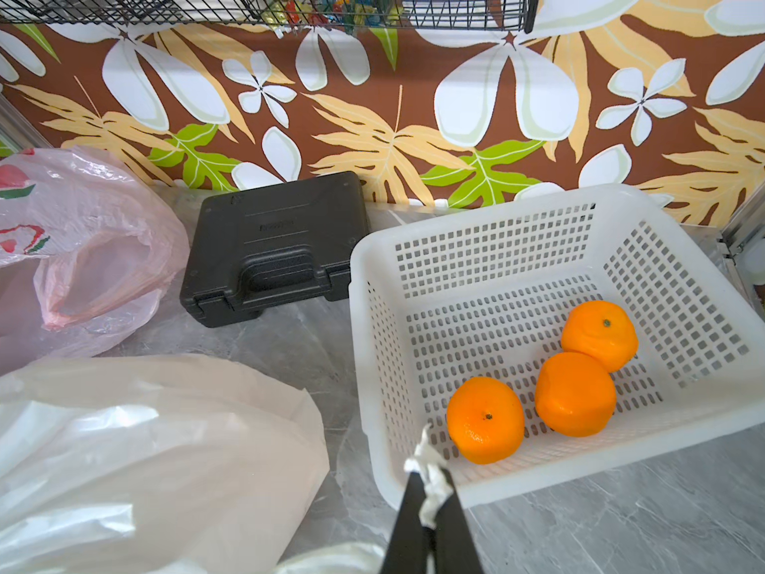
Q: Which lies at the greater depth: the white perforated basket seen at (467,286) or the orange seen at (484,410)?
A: The white perforated basket
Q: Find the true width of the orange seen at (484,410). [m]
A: 0.071 m
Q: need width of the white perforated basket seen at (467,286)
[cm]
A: 35.5 cm
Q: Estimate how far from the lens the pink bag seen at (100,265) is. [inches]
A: 12.4 in
